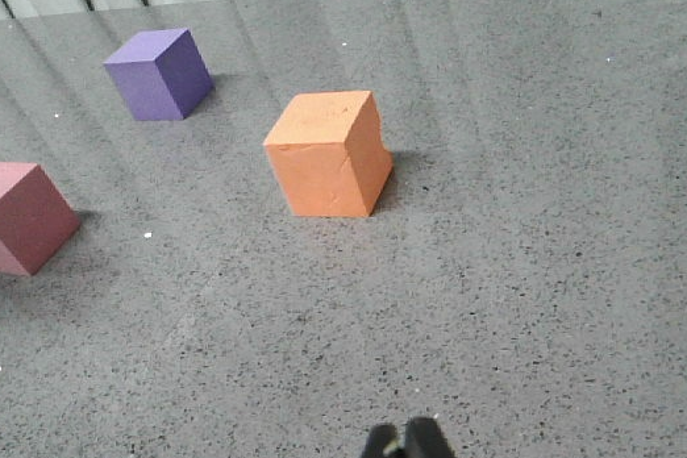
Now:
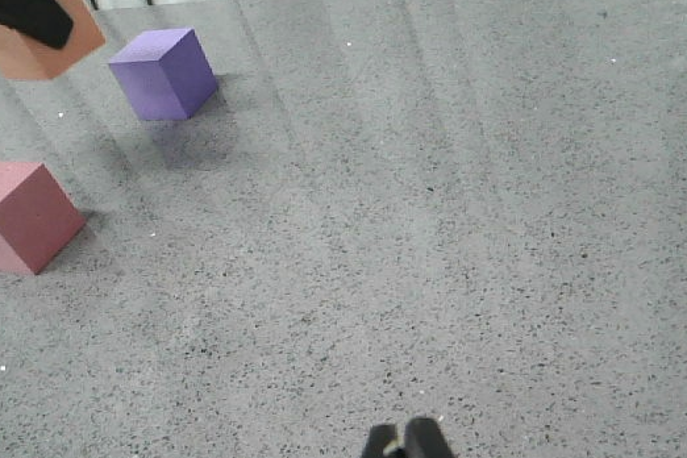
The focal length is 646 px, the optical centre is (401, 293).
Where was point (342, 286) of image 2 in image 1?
[338, 285]
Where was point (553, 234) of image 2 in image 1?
[548, 233]
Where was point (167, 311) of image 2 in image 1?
[163, 311]
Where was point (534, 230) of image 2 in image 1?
[529, 229]
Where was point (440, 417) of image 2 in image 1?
[435, 415]
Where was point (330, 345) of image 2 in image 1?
[326, 344]
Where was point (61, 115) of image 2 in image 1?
[57, 116]
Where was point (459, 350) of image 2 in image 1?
[454, 349]
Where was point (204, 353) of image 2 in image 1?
[200, 352]
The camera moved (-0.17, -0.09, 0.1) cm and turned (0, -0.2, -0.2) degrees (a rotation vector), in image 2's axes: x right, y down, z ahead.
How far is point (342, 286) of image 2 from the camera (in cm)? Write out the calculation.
In image 1: (338, 285)
Lens distortion: small
With the camera's turn undone = (338, 285) rotated by (0, 0.2, 0.2) degrees = (340, 285)
Disparity in x = 340 - 342 = -2 px, too small to triangulate
Estimated depth ~ 40.6 cm
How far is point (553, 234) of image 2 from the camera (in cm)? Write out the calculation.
In image 1: (548, 233)
Lens distortion: small
With the camera's turn undone = (548, 233) rotated by (0, 0.2, 0.2) degrees = (551, 233)
Disparity in x = 551 - 553 = -2 px, too small to triangulate
Estimated depth ~ 39.5 cm
